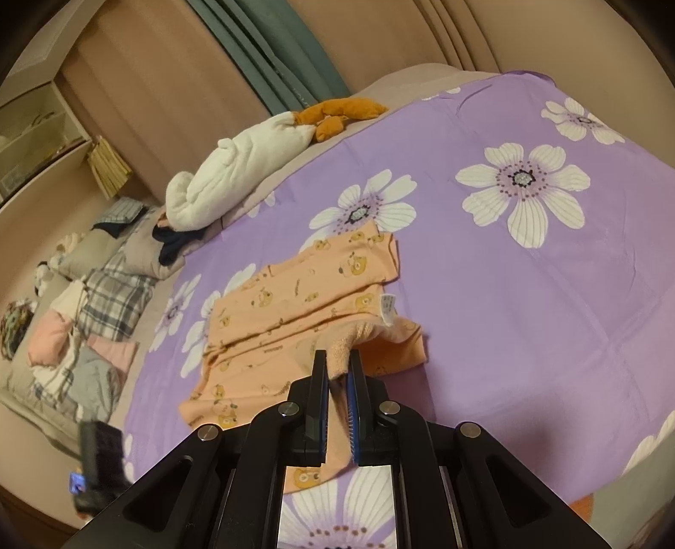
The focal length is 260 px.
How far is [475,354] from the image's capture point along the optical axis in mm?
203

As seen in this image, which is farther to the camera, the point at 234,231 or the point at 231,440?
the point at 234,231

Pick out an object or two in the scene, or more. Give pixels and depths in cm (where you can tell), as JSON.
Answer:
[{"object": "purple floral bedspread", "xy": [529, 296], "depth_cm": 20.6}, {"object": "white tag", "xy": [387, 311]}]

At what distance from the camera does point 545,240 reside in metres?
0.231

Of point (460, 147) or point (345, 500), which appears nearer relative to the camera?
point (345, 500)

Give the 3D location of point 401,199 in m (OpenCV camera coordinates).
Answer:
(0.108, -0.129, 0.429)

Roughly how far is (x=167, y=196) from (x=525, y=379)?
37.67 inches

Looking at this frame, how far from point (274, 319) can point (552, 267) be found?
0.361 m

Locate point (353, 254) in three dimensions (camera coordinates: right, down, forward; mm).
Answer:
(23, -28, 377)

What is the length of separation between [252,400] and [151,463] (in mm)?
299

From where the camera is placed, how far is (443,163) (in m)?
0.439

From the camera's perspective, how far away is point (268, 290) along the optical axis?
43.8cm

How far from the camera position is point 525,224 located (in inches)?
10.22

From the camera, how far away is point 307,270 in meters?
0.414

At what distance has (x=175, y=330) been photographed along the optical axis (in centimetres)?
56.9

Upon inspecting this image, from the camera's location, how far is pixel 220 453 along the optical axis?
58mm

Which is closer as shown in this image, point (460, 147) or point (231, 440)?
point (231, 440)

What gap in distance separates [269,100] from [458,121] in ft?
3.601
